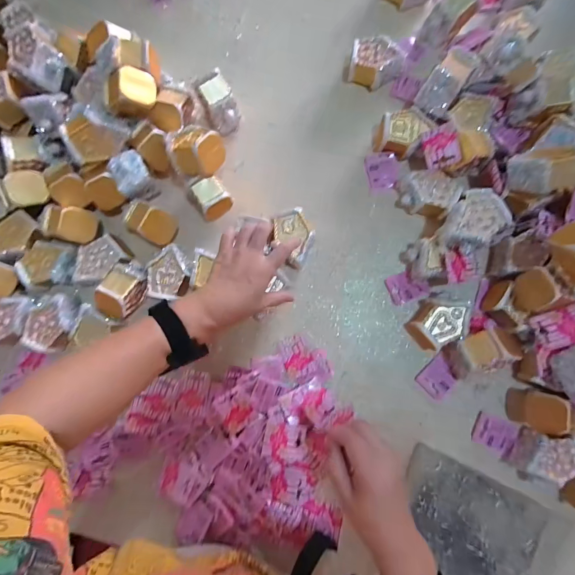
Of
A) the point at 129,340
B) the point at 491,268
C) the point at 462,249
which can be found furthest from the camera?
the point at 491,268

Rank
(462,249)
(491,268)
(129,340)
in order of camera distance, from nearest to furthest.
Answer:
(129,340) → (462,249) → (491,268)

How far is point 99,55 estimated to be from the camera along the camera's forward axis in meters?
0.472

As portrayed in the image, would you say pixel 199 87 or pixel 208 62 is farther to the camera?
pixel 208 62

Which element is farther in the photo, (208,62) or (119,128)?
(208,62)

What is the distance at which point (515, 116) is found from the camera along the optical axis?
52.5 centimetres

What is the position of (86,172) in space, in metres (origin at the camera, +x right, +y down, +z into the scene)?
(-0.296, -0.171, 0.506)

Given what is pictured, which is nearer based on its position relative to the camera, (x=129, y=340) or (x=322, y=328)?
(x=129, y=340)

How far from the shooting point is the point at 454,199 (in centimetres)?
50.0

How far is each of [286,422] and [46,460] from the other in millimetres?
303

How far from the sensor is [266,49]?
0.587 meters

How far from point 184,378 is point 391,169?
45.8 centimetres

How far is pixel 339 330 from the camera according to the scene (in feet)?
1.729

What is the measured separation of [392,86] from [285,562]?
743 mm

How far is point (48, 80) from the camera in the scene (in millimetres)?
504

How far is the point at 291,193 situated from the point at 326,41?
10.76 inches

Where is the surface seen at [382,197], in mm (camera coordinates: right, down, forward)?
(153, -144, 542)

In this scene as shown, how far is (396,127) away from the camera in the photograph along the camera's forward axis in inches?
20.11

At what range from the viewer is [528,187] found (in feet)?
1.540

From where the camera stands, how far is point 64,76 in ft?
1.744

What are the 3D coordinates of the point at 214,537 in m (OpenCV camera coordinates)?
(-0.101, 0.347, 0.488)

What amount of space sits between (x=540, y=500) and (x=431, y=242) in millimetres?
400
